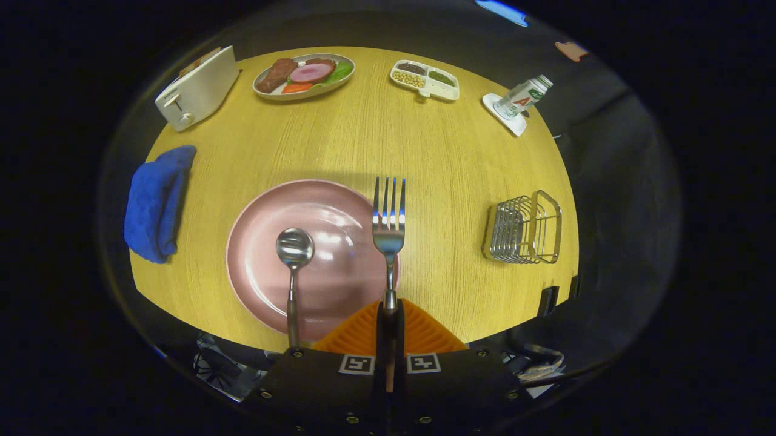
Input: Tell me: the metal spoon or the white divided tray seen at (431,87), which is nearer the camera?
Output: metal spoon
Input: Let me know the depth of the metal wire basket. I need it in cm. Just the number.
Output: 28.9
